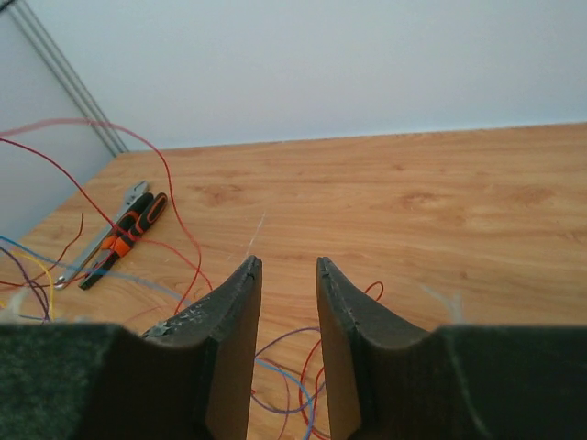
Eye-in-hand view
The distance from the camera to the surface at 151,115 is 0.797 m.
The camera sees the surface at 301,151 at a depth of 0.608 m.
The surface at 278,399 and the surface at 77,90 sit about 0.839 m from each other.
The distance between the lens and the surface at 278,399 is 0.306 m.
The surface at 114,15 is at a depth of 0.644 m.
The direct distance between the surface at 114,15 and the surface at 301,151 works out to 0.428 m.
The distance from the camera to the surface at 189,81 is 0.681 m.
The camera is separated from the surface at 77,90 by 0.819 m.
